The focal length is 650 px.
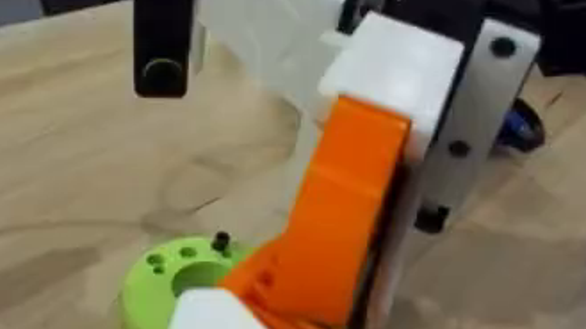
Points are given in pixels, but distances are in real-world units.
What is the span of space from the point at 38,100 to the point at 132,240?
192 mm

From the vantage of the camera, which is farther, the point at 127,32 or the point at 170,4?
the point at 127,32

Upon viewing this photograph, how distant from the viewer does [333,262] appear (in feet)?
0.424

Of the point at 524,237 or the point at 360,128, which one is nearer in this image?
the point at 360,128

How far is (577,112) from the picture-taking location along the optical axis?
25.70 inches

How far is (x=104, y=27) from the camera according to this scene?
0.672 m

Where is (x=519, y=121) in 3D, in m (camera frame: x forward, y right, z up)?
(0.545, 0.194, 0.037)

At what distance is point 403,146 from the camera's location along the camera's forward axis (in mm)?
148

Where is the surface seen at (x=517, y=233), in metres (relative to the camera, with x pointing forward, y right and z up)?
(0.467, 0.167, -0.051)

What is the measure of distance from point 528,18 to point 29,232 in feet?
1.076

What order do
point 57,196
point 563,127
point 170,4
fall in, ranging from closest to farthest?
1. point 170,4
2. point 57,196
3. point 563,127

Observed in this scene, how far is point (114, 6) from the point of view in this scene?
0.722m

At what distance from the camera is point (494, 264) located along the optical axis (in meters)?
0.434

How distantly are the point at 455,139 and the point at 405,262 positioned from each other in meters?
0.235

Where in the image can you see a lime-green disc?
(179, 278)

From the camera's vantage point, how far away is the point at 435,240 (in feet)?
1.469

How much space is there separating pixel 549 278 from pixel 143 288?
10.52 inches

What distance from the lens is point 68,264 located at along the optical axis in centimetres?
39.1
